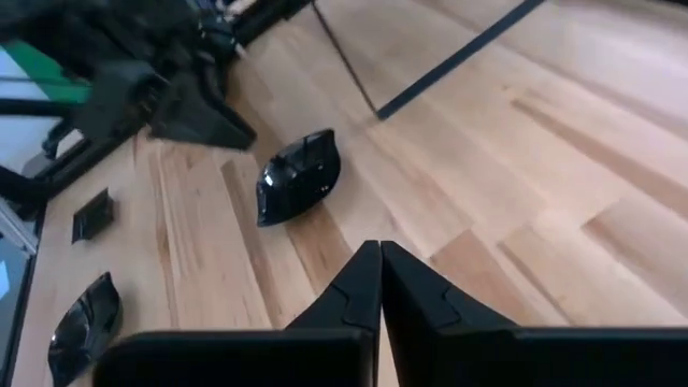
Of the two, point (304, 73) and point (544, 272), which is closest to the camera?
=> point (544, 272)
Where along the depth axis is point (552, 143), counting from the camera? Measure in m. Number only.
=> 0.258
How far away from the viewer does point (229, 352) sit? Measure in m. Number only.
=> 0.035
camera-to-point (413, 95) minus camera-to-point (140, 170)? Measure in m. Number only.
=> -0.158
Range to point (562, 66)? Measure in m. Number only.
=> 0.288
